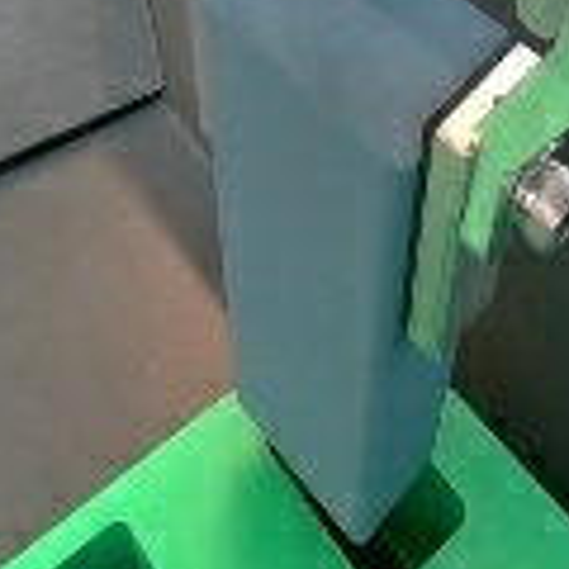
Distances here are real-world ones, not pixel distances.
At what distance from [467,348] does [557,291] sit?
0.129ft

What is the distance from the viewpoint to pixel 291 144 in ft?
0.44

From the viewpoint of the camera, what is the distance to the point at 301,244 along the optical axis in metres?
0.15

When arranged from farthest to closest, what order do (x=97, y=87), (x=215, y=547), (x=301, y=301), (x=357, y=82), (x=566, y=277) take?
1. (x=97, y=87)
2. (x=566, y=277)
3. (x=215, y=547)
4. (x=301, y=301)
5. (x=357, y=82)

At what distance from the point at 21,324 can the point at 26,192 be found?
0.07 meters

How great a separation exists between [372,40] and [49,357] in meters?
0.21

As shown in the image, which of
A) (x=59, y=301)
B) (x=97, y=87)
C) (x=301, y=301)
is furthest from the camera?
(x=97, y=87)

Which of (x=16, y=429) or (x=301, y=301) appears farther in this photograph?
(x=16, y=429)

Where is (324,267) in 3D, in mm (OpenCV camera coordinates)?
(8, -2, 143)

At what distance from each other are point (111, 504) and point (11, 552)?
2.78 inches

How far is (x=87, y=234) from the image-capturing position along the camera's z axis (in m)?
0.34

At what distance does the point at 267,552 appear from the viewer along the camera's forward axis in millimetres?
197

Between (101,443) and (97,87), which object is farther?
(97,87)

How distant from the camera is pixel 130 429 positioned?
28.3 cm

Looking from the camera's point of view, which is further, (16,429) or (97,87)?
(97,87)

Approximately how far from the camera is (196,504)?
205 millimetres

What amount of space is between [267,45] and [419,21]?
2.6 cm

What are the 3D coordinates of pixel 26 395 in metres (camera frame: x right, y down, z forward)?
(-0.101, 0.033, 0.291)

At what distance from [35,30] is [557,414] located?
285mm

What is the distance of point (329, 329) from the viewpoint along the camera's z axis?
0.15 metres

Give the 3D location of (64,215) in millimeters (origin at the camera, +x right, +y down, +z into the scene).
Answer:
(-103, -24, 350)

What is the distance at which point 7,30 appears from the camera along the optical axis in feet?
1.22

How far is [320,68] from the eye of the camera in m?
0.12
